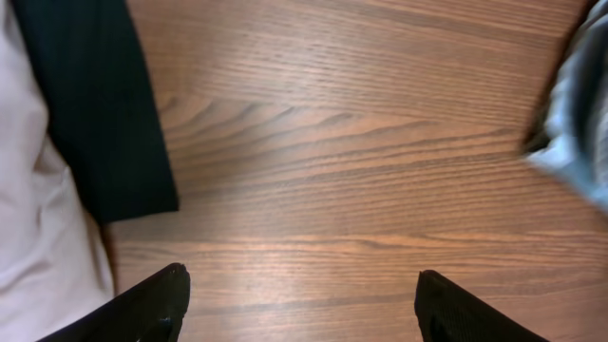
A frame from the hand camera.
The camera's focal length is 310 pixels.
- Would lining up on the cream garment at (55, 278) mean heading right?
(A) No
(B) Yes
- A
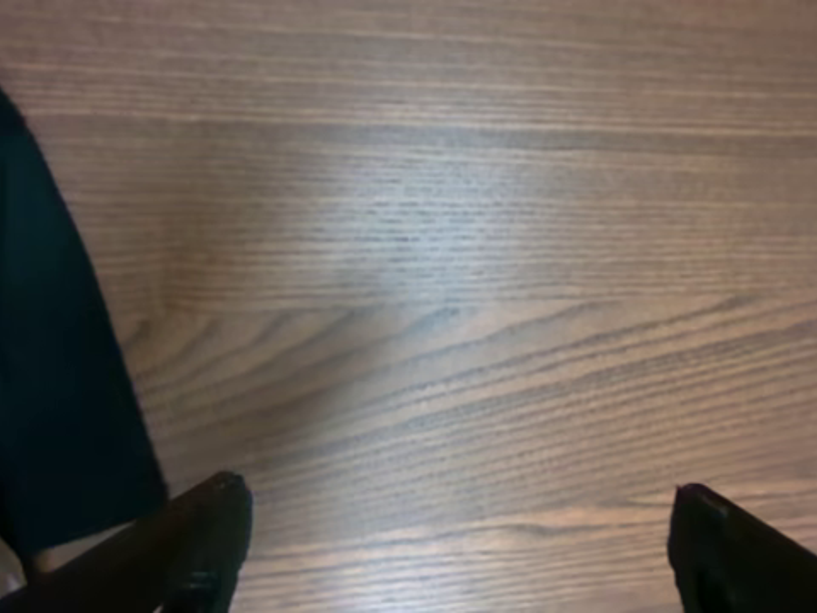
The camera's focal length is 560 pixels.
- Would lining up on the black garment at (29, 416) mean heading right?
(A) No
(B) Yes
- A
